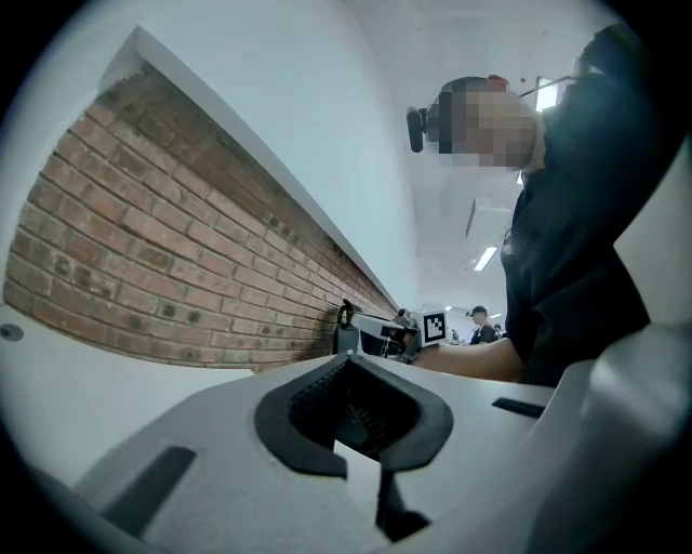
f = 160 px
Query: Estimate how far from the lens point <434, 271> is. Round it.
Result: That's 451 cm.
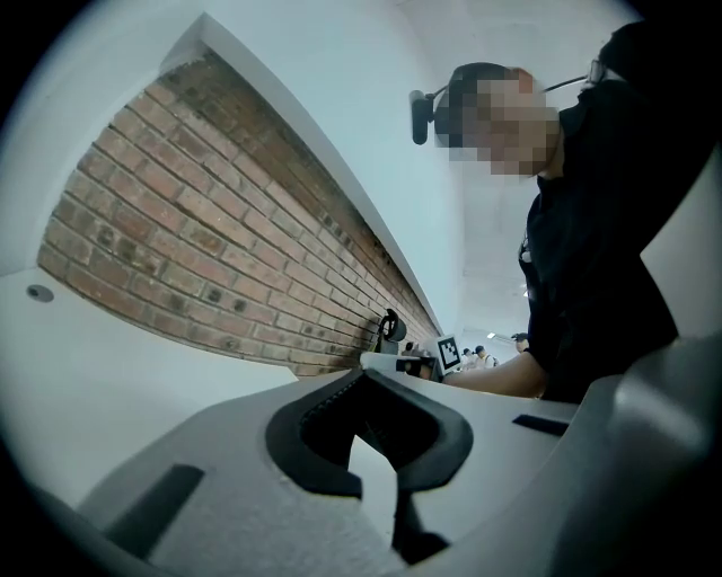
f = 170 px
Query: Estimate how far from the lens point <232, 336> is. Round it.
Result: That's 44 cm.
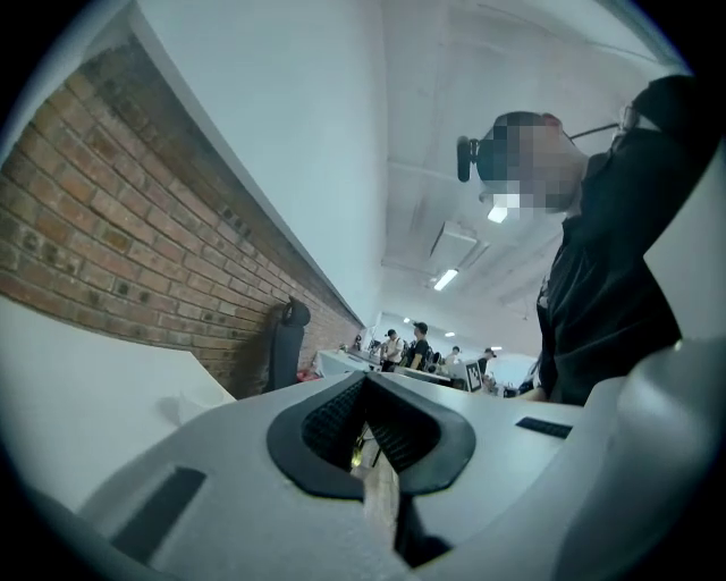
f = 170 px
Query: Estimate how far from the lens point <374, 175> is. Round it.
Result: That's 174 cm.
